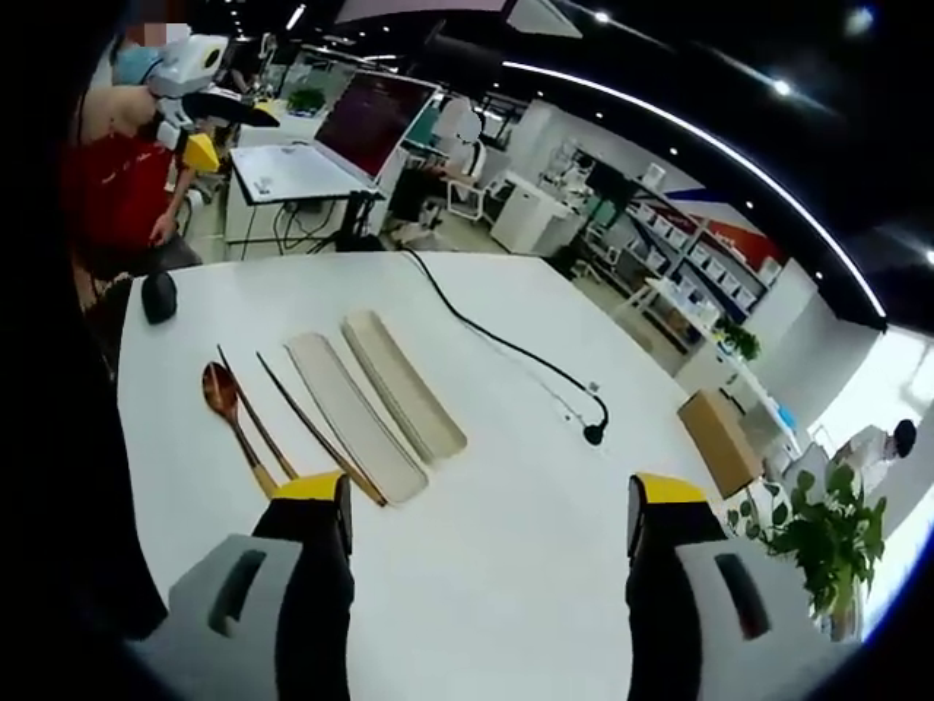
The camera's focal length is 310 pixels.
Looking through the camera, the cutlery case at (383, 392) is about 347 mm away.
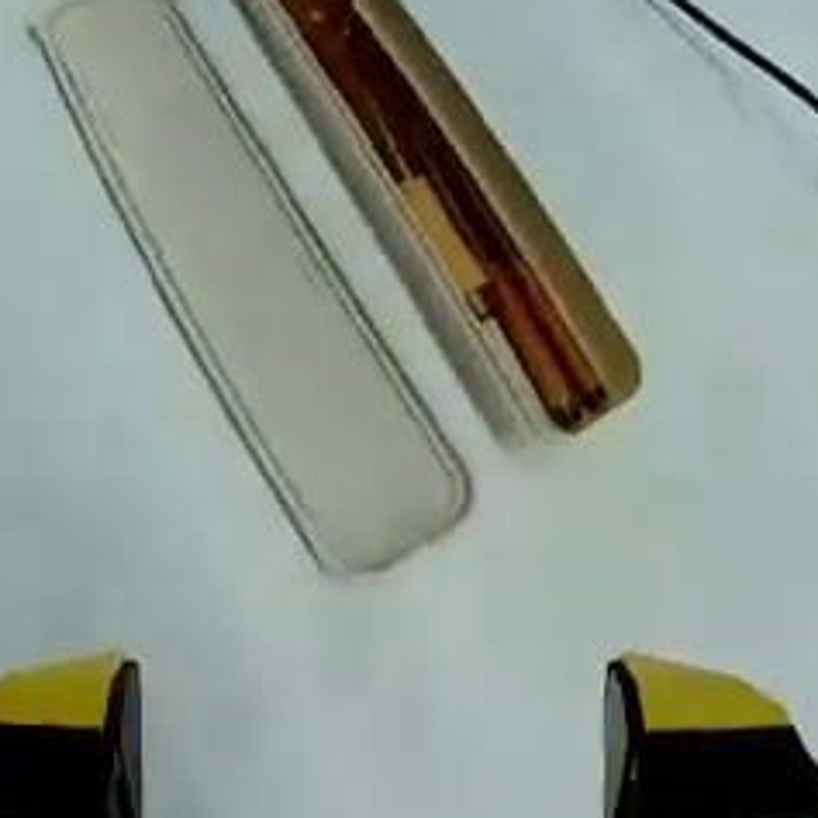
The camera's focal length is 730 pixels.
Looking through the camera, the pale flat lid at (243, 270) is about 234 mm away.
